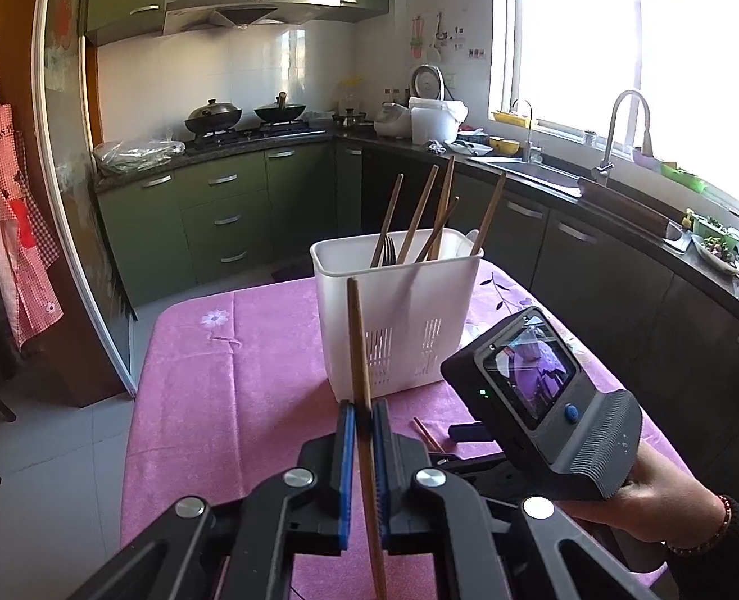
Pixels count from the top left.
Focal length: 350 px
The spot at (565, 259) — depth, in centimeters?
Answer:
It's roughly 87.2 centimeters from the lens.
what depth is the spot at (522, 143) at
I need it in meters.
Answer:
It's roughly 1.373 meters from the lens.
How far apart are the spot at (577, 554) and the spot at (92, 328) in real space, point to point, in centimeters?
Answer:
Just about 138.1 centimeters.
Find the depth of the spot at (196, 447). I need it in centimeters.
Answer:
I'd say 28.8 centimeters.
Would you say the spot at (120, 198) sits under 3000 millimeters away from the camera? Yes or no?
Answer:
yes
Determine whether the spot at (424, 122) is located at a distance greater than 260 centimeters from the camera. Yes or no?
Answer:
no
